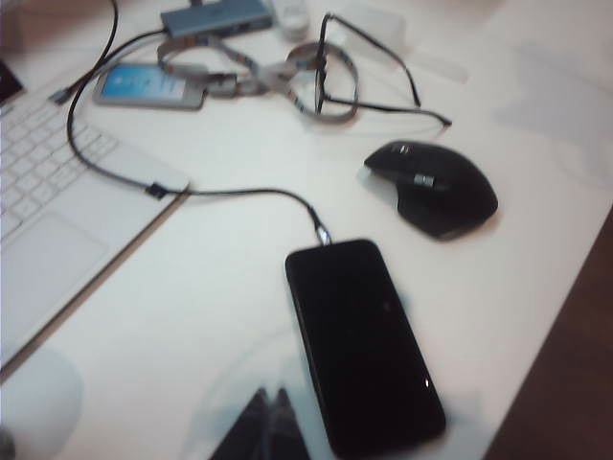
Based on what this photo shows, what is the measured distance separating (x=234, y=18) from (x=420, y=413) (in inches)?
18.24

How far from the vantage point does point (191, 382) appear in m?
0.310

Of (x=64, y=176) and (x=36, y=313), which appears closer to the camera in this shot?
(x=36, y=313)

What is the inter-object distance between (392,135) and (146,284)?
0.278 m

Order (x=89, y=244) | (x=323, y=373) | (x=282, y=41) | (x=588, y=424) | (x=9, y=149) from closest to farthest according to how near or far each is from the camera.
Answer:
(x=323, y=373) < (x=89, y=244) < (x=9, y=149) < (x=282, y=41) < (x=588, y=424)

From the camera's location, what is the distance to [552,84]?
0.511 meters

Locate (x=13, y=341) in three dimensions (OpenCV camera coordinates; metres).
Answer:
(-0.214, 0.079, 0.310)

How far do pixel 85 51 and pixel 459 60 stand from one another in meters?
0.432

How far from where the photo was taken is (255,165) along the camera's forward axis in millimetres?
419

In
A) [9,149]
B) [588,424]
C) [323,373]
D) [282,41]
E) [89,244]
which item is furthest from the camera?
[588,424]

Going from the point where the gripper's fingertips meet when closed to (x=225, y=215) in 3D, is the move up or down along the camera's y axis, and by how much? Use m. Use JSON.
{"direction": "up", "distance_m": 0.052}

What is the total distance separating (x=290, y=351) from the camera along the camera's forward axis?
326mm

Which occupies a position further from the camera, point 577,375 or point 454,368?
point 577,375

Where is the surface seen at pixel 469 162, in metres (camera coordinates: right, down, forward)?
(0.138, -0.061, 0.388)

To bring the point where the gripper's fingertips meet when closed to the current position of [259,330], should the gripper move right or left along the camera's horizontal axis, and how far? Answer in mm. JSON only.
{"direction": "left", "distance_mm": 33}

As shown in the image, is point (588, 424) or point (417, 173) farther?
point (588, 424)

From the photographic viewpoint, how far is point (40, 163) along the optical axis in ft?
1.293

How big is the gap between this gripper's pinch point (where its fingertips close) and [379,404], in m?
0.228

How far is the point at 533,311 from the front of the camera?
0.356 m

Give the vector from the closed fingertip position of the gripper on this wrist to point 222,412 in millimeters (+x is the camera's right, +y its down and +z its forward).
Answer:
(-54, 87, 206)

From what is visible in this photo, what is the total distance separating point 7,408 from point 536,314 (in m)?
0.396

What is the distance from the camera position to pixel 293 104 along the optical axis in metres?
0.467

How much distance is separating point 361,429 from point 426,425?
45mm

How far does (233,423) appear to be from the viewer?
0.978ft

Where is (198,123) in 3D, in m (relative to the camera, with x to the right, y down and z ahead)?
(-0.118, -0.110, 0.444)

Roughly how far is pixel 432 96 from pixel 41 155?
0.399 meters

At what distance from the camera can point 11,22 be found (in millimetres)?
512
